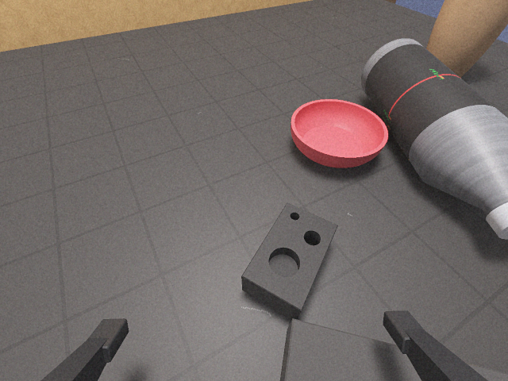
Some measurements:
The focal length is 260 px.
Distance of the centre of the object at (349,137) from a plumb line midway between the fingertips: 19 cm
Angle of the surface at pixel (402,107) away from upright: 17 deg
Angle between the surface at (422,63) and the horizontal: 13 deg
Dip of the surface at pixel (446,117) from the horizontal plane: 40 deg
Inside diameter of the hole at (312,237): 1 cm
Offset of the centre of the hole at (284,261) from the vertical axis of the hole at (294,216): 3 cm
